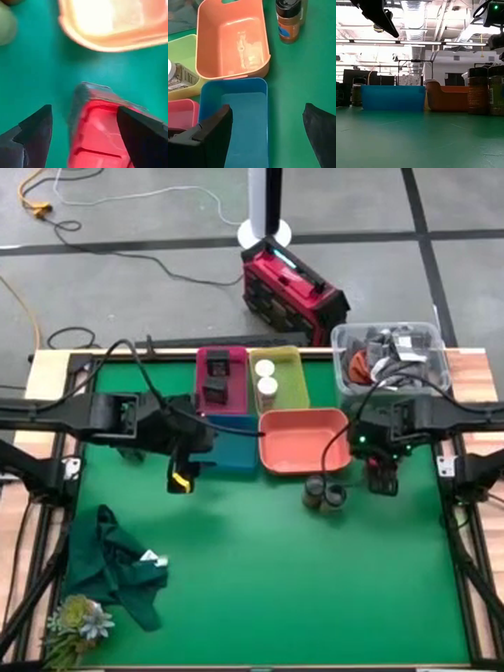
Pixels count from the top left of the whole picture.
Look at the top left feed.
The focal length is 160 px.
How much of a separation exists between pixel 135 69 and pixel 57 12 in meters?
0.119

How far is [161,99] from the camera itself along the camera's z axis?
217 mm

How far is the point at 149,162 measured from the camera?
2.81 inches

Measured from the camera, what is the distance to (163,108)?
0.220m

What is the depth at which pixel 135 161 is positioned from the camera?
0.272 feet

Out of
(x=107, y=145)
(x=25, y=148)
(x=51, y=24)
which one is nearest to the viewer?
(x=25, y=148)

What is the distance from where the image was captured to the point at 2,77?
189 mm

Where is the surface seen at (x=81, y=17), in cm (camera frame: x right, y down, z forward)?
(-0.3, -7.7, 18.1)

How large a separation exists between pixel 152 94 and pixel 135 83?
29 mm

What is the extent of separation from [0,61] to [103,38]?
0.418 feet

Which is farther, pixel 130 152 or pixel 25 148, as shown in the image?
pixel 130 152

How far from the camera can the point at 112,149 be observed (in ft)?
0.374

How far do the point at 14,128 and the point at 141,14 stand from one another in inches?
7.27

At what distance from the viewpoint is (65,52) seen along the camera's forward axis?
0.192 meters

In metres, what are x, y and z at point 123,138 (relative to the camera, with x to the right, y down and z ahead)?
(0.024, 0.033, 0.097)

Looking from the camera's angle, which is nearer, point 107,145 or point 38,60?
point 107,145

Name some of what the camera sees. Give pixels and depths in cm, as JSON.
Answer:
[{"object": "cube", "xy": [100, 127], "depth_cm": 11.1}]

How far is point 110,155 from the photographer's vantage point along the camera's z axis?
115 mm
